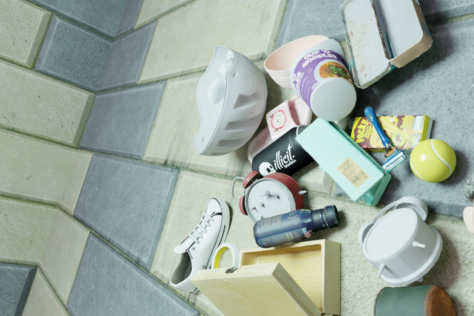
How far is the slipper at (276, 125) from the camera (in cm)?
93.2
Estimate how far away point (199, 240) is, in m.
0.97
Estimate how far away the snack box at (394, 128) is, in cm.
71.7
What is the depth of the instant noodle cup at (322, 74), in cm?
77.2
